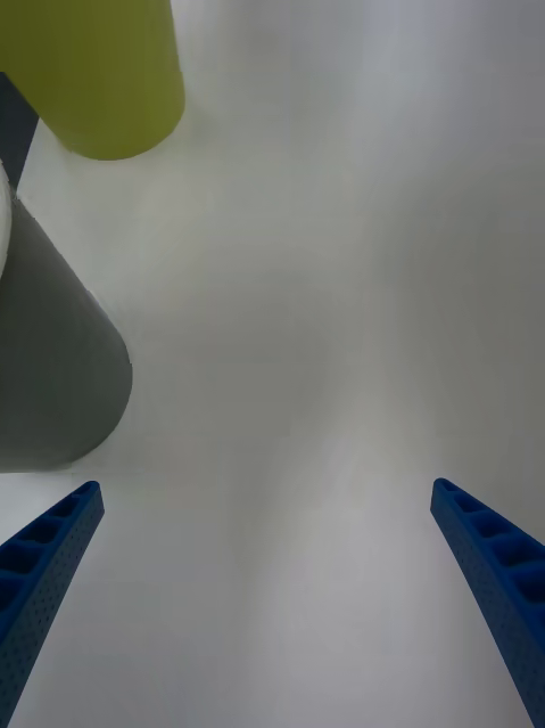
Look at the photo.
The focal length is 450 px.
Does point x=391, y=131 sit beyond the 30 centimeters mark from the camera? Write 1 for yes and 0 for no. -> 1
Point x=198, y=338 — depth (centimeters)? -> 42.9
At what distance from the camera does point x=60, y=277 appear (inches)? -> 10.7
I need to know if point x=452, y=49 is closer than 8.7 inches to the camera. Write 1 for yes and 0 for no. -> 0
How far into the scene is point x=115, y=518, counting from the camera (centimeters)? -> 38.3
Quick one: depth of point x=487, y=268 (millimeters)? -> 437
